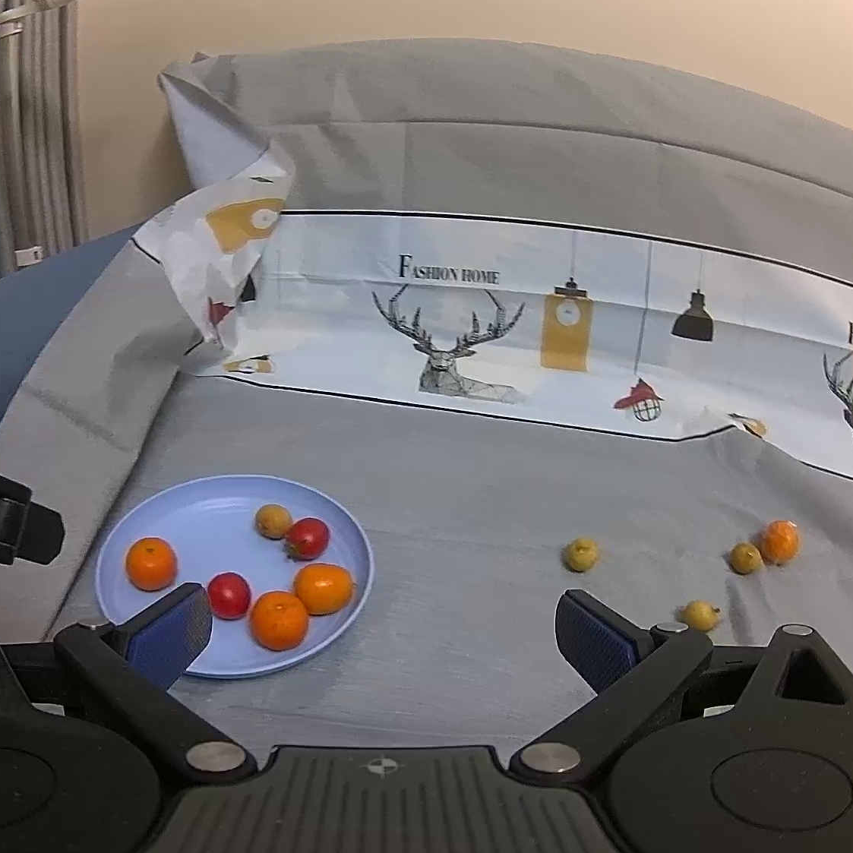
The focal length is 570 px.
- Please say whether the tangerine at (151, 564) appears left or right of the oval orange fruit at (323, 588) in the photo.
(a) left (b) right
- a
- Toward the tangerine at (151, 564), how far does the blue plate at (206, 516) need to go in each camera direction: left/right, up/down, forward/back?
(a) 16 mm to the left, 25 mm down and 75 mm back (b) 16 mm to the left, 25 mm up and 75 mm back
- a
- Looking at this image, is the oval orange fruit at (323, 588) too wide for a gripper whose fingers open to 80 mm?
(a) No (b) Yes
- a
